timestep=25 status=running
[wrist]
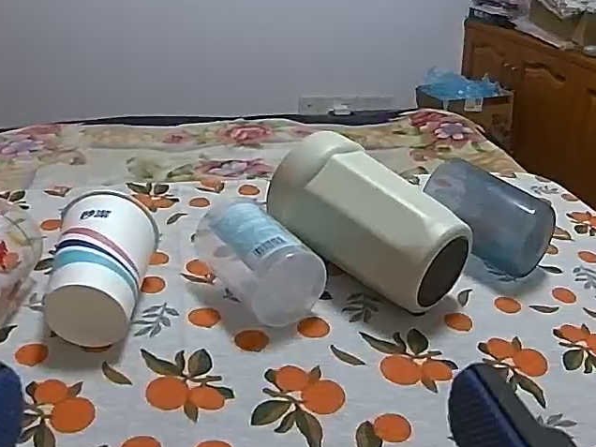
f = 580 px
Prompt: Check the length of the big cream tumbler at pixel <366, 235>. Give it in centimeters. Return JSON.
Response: {"estimate_cm": 14.9}

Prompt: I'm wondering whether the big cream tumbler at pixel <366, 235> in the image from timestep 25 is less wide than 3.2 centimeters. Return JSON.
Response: {"estimate": false}

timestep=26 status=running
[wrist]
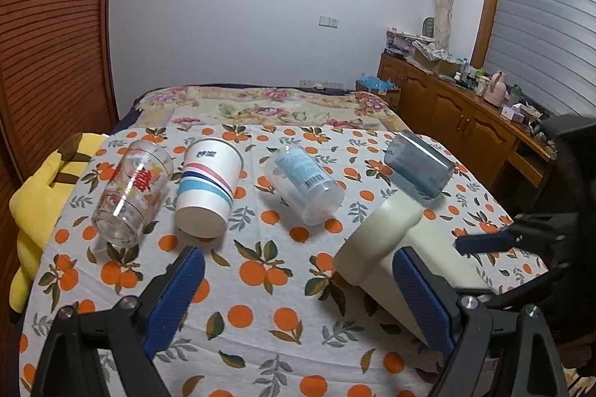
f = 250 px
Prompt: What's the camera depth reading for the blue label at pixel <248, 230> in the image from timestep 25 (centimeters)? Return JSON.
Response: {"estimate_cm": 36.7}

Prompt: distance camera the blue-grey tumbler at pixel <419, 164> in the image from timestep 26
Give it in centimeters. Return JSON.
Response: {"estimate_cm": 33.5}

